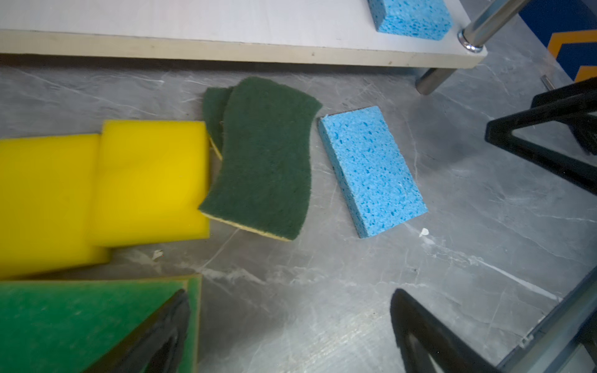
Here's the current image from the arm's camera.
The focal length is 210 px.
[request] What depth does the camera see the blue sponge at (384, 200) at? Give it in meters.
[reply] Close to 0.20 meters.
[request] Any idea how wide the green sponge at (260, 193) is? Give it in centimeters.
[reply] I'd say 6 centimeters.
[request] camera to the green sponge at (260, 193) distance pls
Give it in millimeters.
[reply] Maybe 142 millimeters.
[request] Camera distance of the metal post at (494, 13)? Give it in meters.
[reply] It's 0.20 meters away.
